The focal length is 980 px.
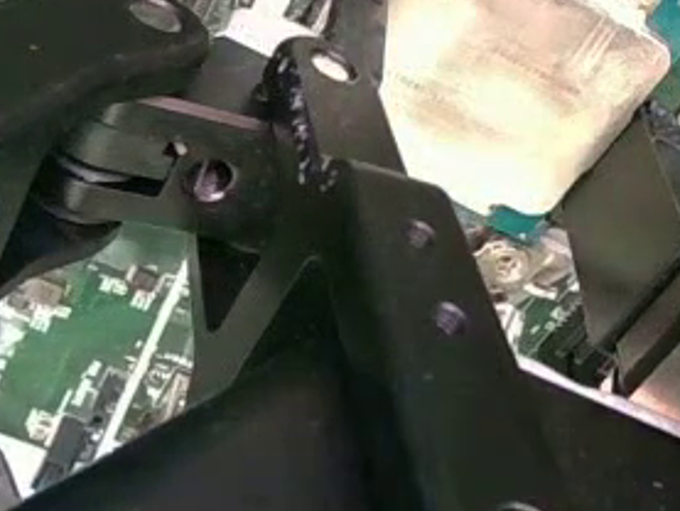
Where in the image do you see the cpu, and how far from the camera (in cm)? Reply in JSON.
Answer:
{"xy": [524, 79], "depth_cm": 14.1}

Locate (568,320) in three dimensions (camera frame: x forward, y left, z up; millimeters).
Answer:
(192, -45, -13)

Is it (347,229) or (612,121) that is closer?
(347,229)

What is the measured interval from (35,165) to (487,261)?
0.100m

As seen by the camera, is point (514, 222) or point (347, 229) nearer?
point (347, 229)

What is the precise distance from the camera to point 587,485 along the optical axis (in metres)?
0.081

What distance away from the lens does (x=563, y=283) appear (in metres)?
0.184

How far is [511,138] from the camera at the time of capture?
149 millimetres

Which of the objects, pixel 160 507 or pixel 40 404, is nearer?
pixel 160 507

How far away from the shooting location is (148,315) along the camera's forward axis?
205mm

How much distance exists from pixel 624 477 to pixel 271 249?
41 millimetres

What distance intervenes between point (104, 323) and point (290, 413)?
0.140 metres

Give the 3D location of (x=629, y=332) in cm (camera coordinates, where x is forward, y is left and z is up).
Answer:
(12.8, -3.8, -1.0)

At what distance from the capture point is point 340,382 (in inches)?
3.07

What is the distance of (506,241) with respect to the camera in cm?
17.2

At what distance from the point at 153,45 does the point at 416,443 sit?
0.053 meters

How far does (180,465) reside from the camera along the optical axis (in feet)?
0.219

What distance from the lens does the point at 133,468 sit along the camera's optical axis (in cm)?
6.6
